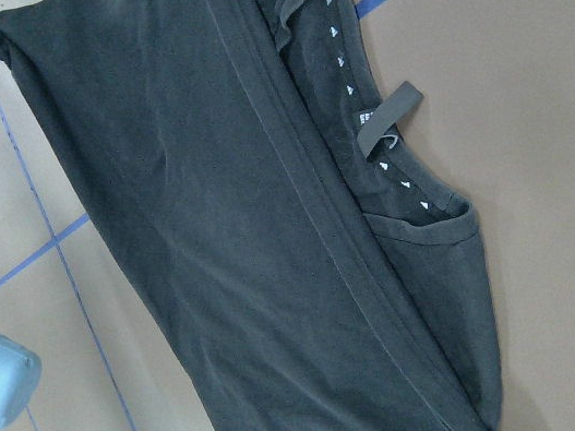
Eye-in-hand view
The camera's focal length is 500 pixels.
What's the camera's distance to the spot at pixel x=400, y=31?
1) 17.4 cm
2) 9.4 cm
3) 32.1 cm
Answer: 3
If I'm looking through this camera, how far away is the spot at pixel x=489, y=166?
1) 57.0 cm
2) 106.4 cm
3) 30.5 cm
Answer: 3
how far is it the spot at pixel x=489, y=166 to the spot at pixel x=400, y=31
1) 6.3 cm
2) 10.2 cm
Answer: 2
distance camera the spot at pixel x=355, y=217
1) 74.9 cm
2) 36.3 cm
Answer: 2
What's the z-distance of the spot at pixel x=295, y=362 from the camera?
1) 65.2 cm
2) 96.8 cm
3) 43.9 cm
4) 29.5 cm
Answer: 3
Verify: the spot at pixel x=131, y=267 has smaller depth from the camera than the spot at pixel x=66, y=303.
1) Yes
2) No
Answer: 1
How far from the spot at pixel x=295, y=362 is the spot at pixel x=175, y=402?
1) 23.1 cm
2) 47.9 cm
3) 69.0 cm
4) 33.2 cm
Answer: 1
